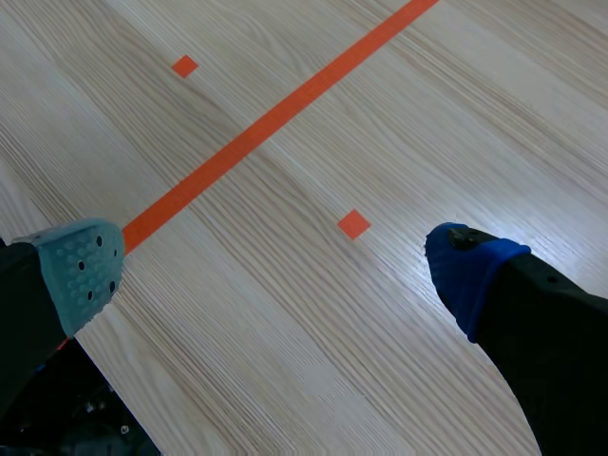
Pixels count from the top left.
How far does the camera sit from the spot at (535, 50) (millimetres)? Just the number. 354
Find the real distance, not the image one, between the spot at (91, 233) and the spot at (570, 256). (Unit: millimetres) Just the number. 327
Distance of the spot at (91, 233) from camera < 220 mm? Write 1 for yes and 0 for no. 1
